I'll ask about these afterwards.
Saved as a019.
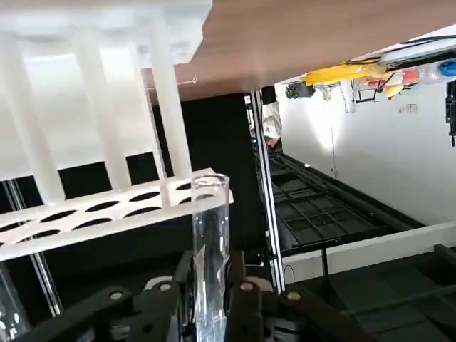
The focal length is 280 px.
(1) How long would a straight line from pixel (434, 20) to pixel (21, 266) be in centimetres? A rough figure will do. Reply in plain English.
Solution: My estimate is 165 cm.
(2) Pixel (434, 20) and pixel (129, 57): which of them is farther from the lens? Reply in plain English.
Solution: Pixel (434, 20) is the more distant one.
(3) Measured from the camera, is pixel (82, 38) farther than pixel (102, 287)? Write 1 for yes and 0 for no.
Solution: 0
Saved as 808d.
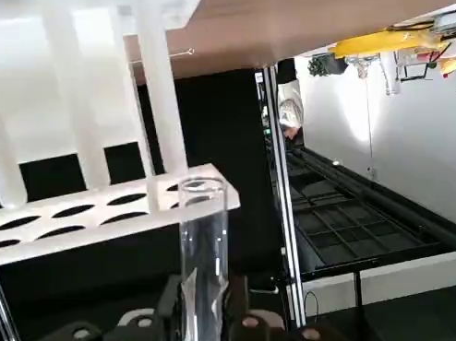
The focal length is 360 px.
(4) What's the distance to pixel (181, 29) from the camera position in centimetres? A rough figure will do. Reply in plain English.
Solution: Roughly 27 cm.
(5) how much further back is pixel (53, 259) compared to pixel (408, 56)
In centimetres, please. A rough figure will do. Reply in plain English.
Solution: By about 43 cm.
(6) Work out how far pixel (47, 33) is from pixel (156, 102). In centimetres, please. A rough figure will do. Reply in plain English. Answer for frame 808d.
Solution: Estimated: 4 cm.
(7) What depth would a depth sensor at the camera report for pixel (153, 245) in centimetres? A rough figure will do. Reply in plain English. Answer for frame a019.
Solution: It's about 140 cm away.
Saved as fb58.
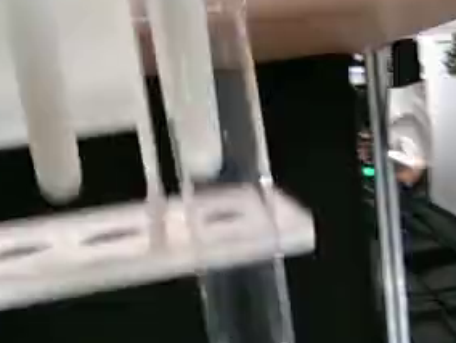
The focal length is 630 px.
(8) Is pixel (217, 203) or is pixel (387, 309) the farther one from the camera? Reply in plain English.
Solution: Pixel (387, 309) lies farther out.
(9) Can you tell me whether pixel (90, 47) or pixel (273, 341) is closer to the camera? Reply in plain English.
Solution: Closer: pixel (90, 47)
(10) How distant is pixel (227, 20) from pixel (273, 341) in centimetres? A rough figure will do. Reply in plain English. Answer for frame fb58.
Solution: Best guess: 19 cm.
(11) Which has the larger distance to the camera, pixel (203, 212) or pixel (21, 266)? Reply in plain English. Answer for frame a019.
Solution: Pixel (21, 266) is deeper.
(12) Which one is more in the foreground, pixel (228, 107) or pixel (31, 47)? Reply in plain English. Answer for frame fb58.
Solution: Pixel (31, 47) is closer to the camera.
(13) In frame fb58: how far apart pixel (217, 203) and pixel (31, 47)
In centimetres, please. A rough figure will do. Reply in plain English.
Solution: It's about 7 cm.
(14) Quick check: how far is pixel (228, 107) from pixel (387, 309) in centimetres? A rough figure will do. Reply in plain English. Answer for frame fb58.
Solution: Straight line: 114 cm.
